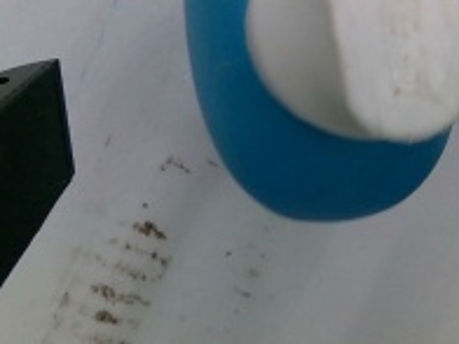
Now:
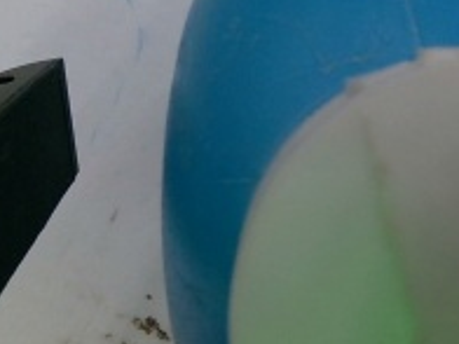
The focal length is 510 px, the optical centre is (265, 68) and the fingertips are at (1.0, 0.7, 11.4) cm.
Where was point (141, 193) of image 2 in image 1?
[130, 119]
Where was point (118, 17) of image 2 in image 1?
out of view
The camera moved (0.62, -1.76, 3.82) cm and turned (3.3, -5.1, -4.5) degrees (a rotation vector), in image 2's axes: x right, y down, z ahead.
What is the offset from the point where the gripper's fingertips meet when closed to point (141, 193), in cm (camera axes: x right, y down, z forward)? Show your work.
Match in image 1: (130, 119)
Lens distortion: small
Without the rotation = (130, 119) rotated by (-3.3, 5.1, 4.5) degrees = (172, 139)
Shift in y = 139 − 193 = -54 px
Pixels from centre = 139 − 68 = 71 px
Depth = (focal length × move down − pixels from centre × move ahead) / shift = (510 × (-1.76) − 71 × 3.82) / (-54) = (-897.6 − 271.22) / (-54) = -1168.82 / (-54) = 21.6 cm
Right of the camera = (x − centre x) × depth / focal length = (141 − 265) × 21.6 / 510 = -5.3 cm
Down from the camera = (y − centre y) × depth / focal length = (193 − 68) × 21.6 / 510 = 5.3 cm
From the fingertips = (right, down, depth) − fingertips = (-5.3, 5.3, 21.6) − (1.0, 0.7, 11.4) = (-6.3, 4.6, 10.2) cm
If I closed now, would that point be between the fingertips? no
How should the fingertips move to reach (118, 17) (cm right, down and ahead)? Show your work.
Match in image 1: out of view, so can't triangulate
Estimated depth ≈ 22.4 cm
Right of the camera = (x − centre x) × depth / focal length = (118 − 265) × 22.4 / 510 = -6.5 cm
Down from the camera = (y − centre y) × depth / focal length = (17 − 68) × 22.4 / 510 = -2.2 cm
From the fingertips = (right, down, depth) − fingertips = (-6.5, -2.2, 22.4) − (1.0, 0.7, 11.4) = (-7.5, -2.9, 11.0) cm
If I closed now, would that point be between the fingertips? no
